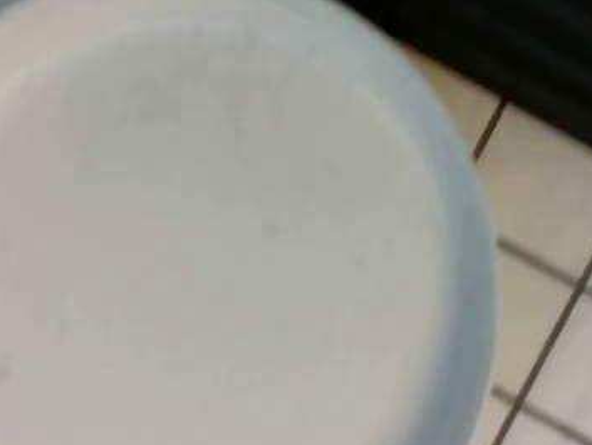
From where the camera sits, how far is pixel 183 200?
0.350m

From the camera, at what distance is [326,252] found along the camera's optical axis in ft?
1.138

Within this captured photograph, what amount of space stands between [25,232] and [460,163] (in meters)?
0.149

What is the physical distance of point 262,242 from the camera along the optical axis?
350mm

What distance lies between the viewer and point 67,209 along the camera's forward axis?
0.351 metres

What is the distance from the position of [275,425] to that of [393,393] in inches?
1.63

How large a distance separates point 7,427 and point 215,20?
0.502ft

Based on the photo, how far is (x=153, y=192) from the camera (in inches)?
13.79

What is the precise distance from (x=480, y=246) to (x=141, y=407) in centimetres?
12.7

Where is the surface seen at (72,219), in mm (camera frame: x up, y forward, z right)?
(1, 351, -76)

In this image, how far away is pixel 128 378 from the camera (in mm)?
349

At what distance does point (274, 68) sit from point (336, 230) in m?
0.059

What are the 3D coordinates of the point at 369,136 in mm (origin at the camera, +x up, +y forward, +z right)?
(29, 338, 25)

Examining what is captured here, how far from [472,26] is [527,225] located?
73 millimetres

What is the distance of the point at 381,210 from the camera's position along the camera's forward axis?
341mm

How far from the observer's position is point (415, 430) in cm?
33.5

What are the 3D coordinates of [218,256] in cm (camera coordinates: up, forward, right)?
(-1.2, 35.1, -2.7)

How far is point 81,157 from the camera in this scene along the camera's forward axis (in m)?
0.350
